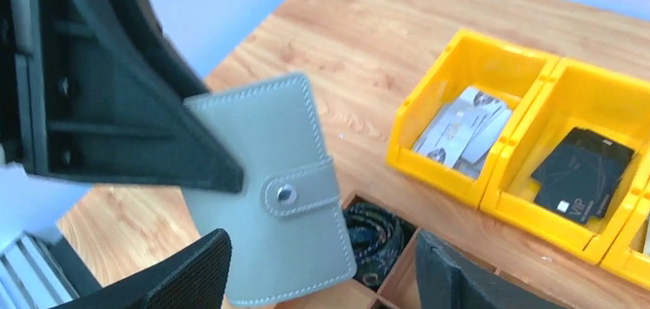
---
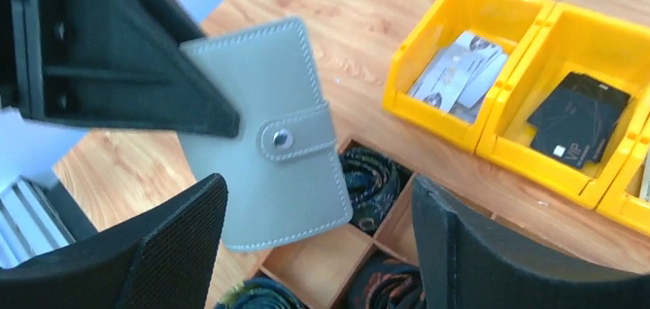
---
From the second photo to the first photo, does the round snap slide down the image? Yes
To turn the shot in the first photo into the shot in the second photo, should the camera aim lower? Yes
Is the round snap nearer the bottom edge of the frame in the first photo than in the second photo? Yes
